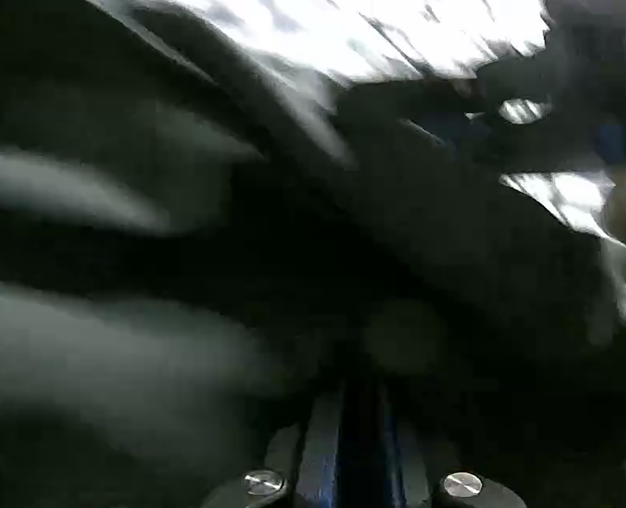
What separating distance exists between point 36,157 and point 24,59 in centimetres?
3.8

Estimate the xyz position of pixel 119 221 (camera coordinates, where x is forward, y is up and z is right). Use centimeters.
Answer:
(13.6, 1.0, -5.7)

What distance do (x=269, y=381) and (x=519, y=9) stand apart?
1.255 feet

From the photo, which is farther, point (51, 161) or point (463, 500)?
point (51, 161)

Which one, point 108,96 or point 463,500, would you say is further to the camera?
point 108,96

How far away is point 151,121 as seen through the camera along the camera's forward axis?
0.15m

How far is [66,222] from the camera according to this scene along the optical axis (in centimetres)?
12.8

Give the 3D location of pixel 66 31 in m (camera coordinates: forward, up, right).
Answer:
(0.141, 0.076, -0.086)

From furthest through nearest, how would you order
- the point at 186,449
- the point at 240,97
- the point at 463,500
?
the point at 240,97 > the point at 186,449 > the point at 463,500

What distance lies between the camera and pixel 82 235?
12.9cm

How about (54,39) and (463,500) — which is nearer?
(463,500)

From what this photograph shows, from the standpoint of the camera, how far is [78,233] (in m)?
0.13

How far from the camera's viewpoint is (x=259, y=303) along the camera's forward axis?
0.15 m

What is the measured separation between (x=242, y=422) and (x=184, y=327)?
0.103ft

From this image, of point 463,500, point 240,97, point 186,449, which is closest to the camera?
point 463,500

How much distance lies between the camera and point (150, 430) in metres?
0.12

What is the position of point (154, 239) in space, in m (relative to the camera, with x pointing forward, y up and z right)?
(0.140, 0.004, -0.047)

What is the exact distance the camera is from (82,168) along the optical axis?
134 mm

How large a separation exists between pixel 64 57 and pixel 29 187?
1.87 inches

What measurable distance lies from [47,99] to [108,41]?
29mm

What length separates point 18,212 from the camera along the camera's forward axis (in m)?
0.12

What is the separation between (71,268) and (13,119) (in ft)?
0.17

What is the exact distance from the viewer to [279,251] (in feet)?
0.52
